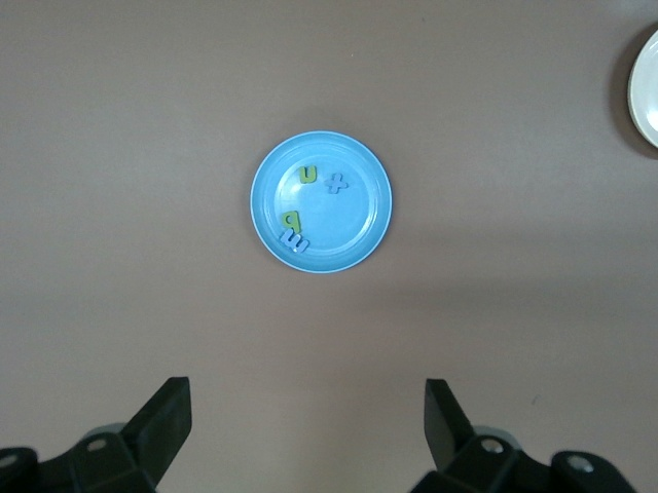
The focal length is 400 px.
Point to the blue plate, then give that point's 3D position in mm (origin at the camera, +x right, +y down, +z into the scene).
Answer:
[355,241], at (34, -13, 584)

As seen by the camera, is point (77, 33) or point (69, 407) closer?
point (77, 33)

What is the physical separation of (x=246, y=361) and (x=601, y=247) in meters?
0.57

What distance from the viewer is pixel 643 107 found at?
1.841 feet

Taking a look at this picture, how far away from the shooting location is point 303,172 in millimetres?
571

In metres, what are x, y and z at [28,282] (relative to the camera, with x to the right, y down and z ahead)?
(-0.458, 0.048, 0.594)

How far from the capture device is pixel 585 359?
63.0cm

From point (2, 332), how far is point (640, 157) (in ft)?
3.27

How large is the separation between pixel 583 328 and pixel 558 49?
42.0 centimetres

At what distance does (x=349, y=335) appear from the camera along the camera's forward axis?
615 mm

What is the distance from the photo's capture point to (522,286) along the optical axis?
2.004ft

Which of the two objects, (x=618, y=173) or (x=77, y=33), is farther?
(x=618, y=173)

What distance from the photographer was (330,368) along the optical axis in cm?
62.2

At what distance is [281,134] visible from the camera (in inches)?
22.52

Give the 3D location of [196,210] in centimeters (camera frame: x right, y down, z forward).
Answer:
(-19.9, -6.0, 58.4)

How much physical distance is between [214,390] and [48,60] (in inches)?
21.07

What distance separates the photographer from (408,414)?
636 millimetres

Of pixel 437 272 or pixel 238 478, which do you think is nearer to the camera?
pixel 437 272
